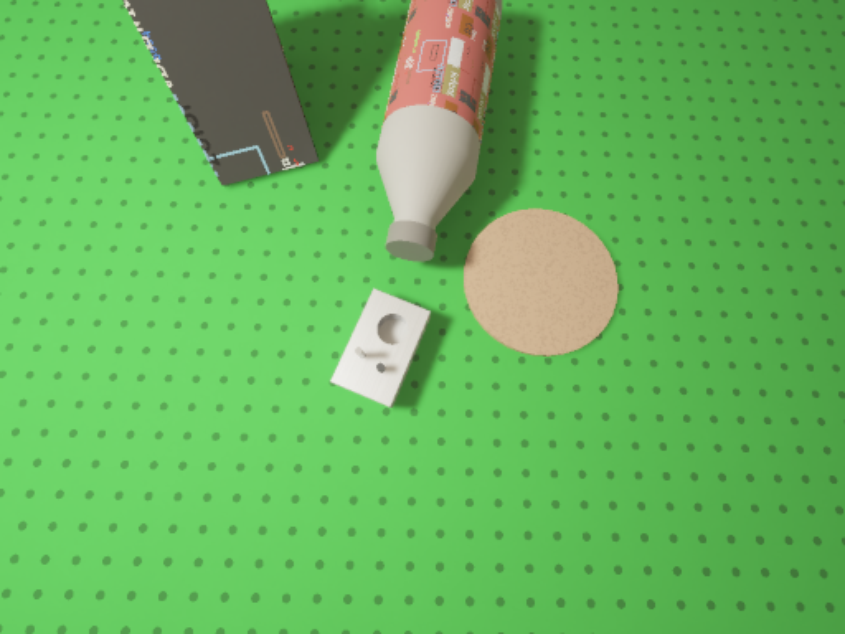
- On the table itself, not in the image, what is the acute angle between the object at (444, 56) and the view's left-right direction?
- 80 deg
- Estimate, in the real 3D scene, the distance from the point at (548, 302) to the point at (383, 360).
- 117 millimetres
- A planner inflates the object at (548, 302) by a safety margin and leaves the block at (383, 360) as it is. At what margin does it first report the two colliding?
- 28 millimetres
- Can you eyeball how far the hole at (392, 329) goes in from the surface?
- 14 millimetres
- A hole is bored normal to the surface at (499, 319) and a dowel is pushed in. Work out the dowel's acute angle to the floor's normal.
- 0 deg
